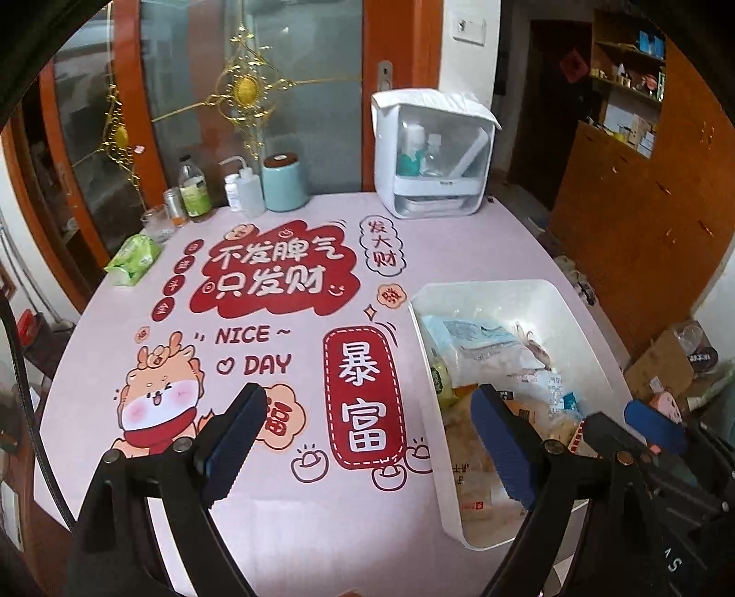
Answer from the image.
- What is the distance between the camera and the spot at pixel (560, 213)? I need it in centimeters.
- 172.1 cm
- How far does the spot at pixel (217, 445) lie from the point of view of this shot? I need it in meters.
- 0.071 m
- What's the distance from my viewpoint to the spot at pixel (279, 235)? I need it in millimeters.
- 601 mm
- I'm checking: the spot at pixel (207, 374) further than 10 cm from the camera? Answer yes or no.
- yes
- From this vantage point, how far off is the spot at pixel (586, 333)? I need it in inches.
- 16.4 in
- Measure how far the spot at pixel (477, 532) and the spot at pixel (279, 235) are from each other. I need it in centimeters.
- 64.6 cm
